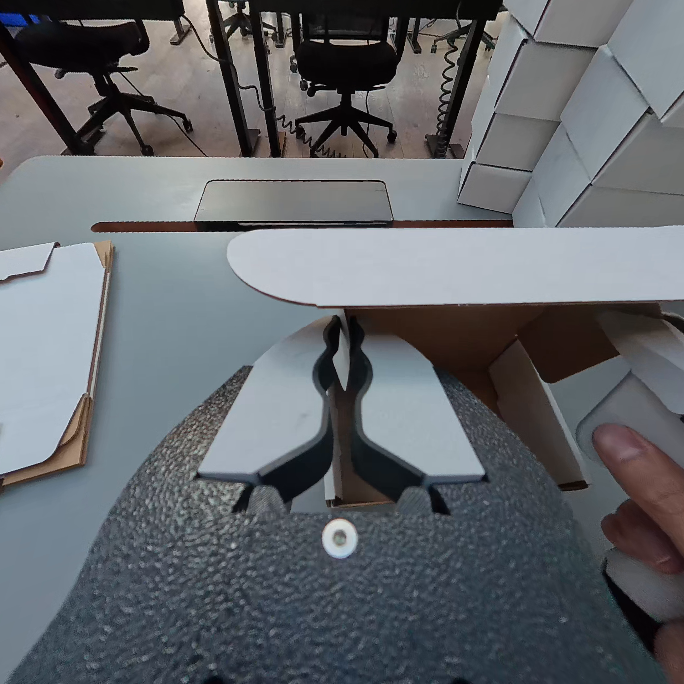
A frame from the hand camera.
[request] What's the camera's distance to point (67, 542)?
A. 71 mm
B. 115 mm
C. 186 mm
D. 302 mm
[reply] C
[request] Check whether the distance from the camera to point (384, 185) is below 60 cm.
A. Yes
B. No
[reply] A
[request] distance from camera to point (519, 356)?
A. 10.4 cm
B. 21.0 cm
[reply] B
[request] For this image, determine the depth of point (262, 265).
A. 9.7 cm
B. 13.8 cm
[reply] A
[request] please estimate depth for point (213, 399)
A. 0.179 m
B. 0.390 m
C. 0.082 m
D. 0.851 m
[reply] C
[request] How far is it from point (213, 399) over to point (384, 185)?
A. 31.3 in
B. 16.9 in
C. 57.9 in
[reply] B
